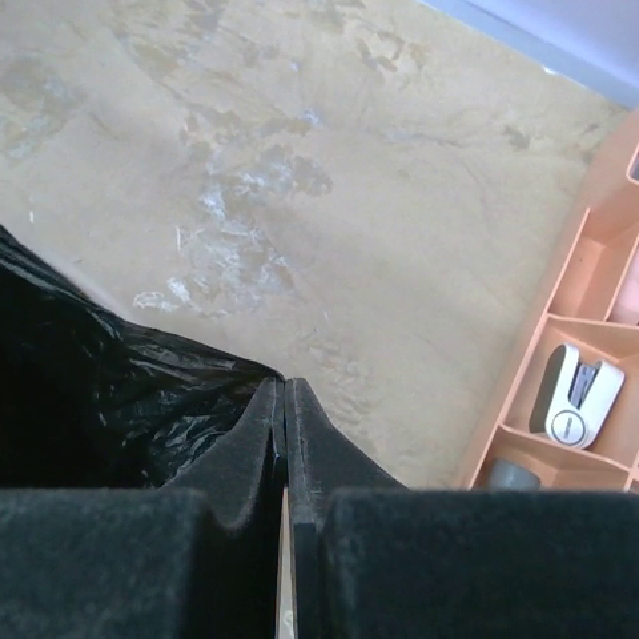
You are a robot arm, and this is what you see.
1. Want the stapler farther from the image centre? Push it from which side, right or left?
Left.
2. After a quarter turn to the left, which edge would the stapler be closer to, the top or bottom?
Top.
